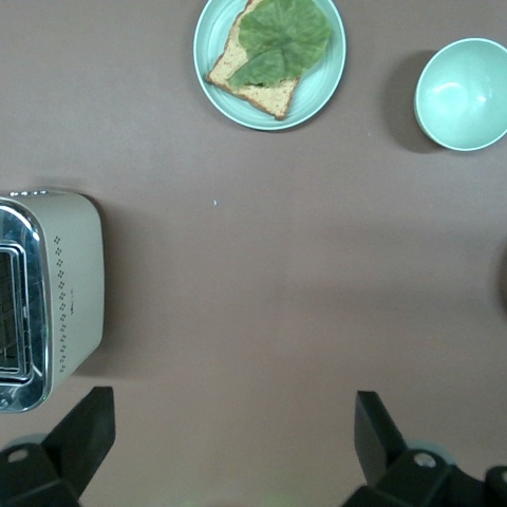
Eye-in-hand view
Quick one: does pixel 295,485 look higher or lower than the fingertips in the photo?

Lower.

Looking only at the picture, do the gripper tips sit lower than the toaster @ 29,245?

Yes.

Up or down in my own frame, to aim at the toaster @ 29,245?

Up.

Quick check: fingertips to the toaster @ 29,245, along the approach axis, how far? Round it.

11 inches.

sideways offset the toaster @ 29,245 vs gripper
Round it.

9 inches left.

